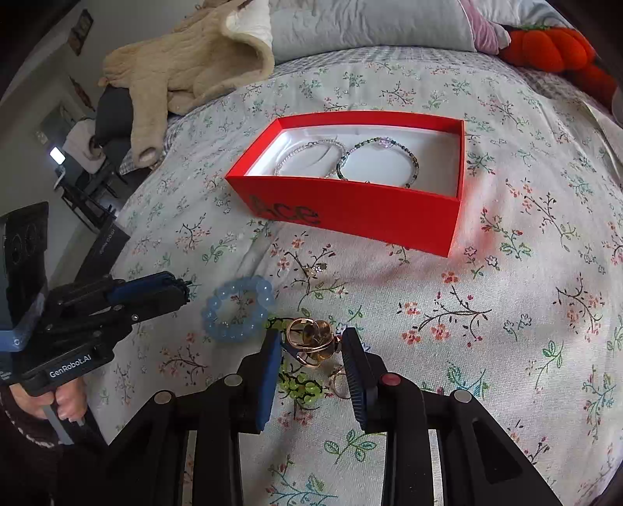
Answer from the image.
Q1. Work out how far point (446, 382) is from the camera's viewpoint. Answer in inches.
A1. roughly 4.3in

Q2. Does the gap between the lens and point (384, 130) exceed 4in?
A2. yep

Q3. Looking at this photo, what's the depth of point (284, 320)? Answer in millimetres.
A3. roughly 156mm

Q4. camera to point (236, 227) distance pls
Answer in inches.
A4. roughly 9.4in

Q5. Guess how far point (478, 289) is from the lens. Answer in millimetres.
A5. roughly 123mm

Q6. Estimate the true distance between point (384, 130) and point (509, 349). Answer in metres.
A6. roughly 0.182m

